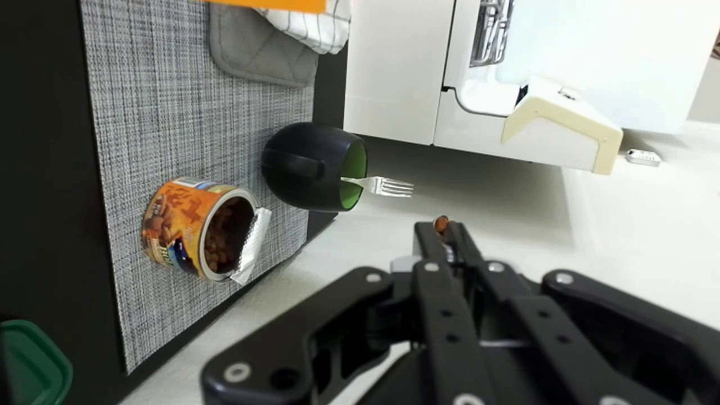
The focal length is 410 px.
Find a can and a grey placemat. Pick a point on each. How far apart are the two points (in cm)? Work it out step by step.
Can: at (201, 210), depth: about 33.2 cm
Grey placemat: at (188, 120), depth: about 36.8 cm
Offset in the image plane: about 8.4 cm
Depth offset = 36.8 - 33.2 = 3.6 cm
Total distance = sqrt(offset in the image plane^2 + depth offset^2) = sqrt(8.4^2 + 3.6^2) = 9.1 cm
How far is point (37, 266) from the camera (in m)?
0.272
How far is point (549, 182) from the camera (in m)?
1.057
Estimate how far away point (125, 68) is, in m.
0.301
